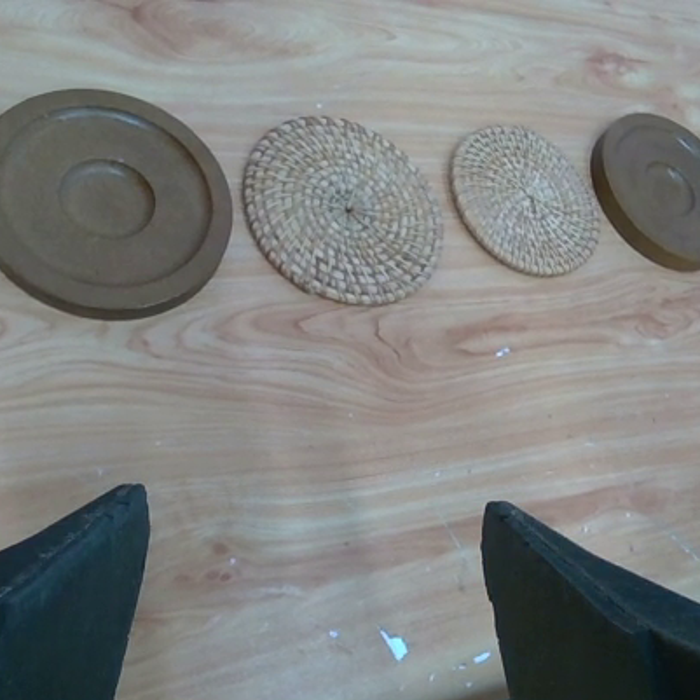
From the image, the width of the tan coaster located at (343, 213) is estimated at 0.105 metres.
